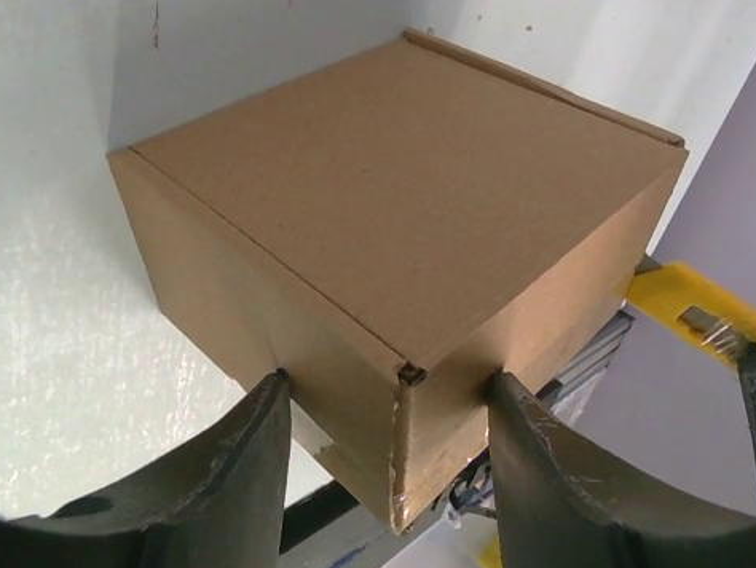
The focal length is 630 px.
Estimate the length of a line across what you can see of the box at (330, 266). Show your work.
Real size ≈ 12.1 cm
Endpoints: (228, 373), (518, 71)
Size in pixels = sqrt((518 - 228)^2 + (373 - 71)^2) = 419 px
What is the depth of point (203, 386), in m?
0.23
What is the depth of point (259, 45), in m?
0.17
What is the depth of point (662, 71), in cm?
40.9
